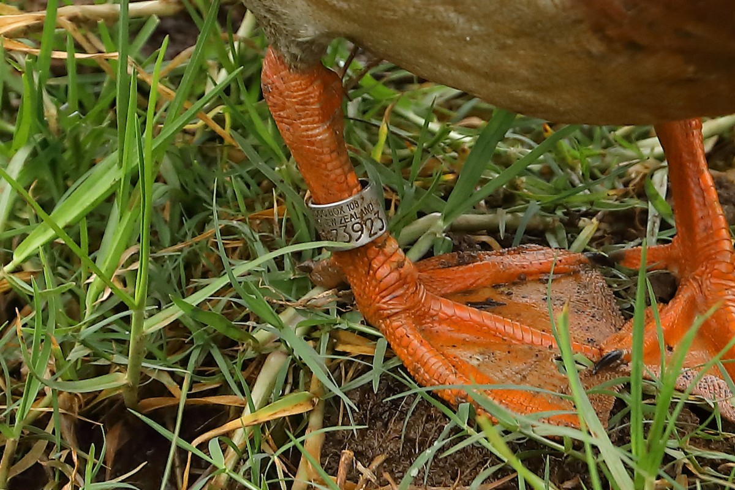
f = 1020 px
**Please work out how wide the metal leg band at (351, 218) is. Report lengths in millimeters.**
12mm

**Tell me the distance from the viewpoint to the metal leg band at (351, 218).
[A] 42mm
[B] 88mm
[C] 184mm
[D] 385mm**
C

